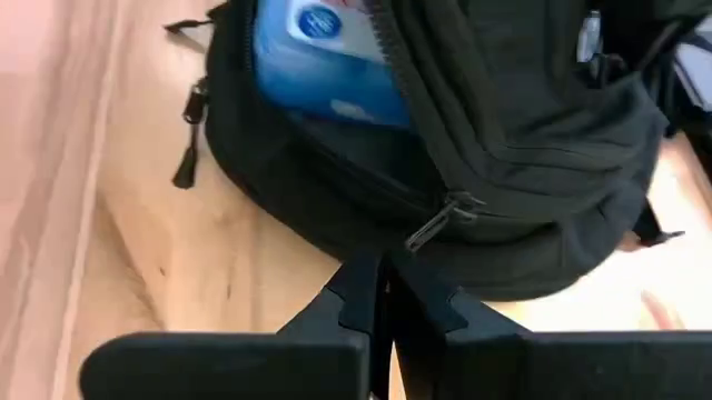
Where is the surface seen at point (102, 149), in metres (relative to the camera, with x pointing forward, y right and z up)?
(0.239, -0.168, 0.035)

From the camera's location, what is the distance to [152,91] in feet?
0.860

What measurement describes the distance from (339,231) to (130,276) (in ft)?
0.416

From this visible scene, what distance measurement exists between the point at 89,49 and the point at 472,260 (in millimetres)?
310

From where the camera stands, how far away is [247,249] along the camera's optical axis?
9.19 inches

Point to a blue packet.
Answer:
(323, 56)

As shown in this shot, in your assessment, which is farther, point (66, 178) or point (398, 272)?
point (66, 178)

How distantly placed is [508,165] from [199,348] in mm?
190

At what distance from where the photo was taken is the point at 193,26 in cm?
29.0

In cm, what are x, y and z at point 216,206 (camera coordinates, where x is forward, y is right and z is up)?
(24.0, -9.2, -0.3)

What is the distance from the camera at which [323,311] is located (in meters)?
0.065

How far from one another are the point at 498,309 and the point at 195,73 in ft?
0.923

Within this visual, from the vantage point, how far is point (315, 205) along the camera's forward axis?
0.223m

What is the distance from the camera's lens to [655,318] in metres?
0.273

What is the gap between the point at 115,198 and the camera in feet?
0.748

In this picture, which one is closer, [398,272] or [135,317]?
[398,272]

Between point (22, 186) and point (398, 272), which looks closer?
point (398, 272)

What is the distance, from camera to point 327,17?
204 millimetres
